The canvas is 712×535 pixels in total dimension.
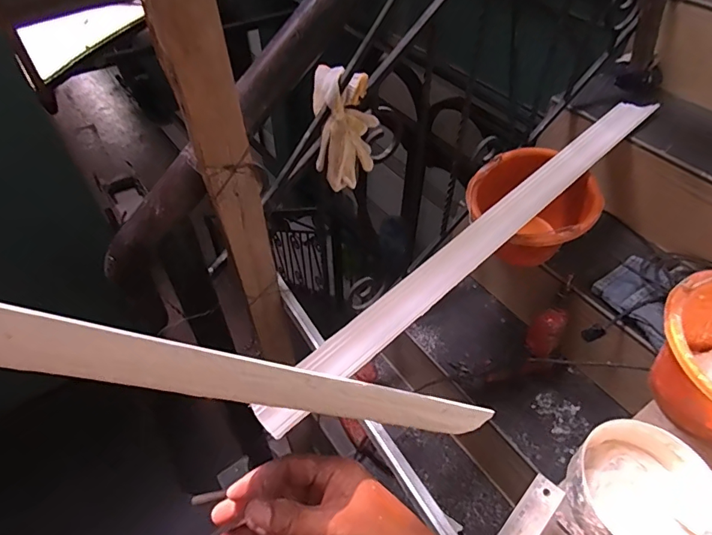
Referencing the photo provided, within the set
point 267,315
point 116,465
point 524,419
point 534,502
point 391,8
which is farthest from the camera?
point 116,465

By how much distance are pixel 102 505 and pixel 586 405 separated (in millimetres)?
1837

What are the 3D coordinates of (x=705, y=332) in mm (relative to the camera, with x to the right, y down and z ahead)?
(565, 105, 756)

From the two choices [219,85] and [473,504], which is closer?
[219,85]

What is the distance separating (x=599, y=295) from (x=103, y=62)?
1.593 meters

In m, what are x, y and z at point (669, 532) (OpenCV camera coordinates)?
(0.389, 0.328, 0.580)

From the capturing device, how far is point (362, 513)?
33.3 centimetres

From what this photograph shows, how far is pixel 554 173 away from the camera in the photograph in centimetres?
94.2

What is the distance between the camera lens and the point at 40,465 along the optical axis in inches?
73.99

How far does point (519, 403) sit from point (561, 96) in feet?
2.315

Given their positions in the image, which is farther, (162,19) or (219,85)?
(219,85)

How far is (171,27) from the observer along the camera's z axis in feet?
1.470

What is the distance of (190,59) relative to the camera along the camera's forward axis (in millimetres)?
475

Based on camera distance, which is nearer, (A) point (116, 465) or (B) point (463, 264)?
(B) point (463, 264)

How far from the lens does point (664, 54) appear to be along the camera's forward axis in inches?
44.92

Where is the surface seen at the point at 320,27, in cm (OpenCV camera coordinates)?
(-4.5, -30.4, 59.3)

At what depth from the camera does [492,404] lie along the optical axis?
3.431 ft

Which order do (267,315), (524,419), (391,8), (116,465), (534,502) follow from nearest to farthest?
(534,502) → (391,8) → (267,315) → (524,419) → (116,465)

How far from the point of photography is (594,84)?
1.083 m

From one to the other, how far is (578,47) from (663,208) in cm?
39.6

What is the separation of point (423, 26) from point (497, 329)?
742 millimetres

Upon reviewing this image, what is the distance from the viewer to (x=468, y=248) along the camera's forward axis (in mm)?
840

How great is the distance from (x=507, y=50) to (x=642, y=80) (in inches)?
19.70
